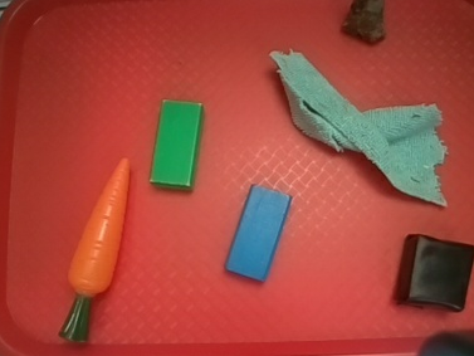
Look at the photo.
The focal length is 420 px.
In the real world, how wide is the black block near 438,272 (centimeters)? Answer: 4.6 cm
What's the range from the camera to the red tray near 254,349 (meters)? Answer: 0.283 m
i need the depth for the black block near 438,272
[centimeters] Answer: 27.4 cm
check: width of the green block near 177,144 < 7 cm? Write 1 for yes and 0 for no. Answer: 1
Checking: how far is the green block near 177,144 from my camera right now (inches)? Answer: 11.4 in
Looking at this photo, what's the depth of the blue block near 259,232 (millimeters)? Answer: 283 mm
